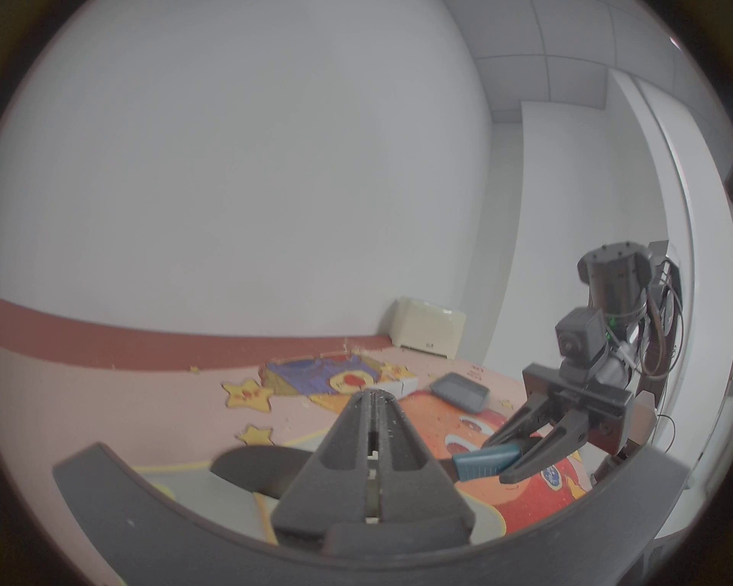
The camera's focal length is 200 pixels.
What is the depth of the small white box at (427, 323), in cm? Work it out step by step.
Actual size ≈ 15.6 cm
Endpoints: (421, 351), (433, 304)
Apparent size = √((433 − 421)² + (351 − 304)²) = 49 px
Depth = focal length × actual size / apparent size = 200 × 15.6 / 49 = 63.7 cm
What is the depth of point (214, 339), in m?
0.295
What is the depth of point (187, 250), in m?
0.245
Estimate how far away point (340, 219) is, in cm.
46.9
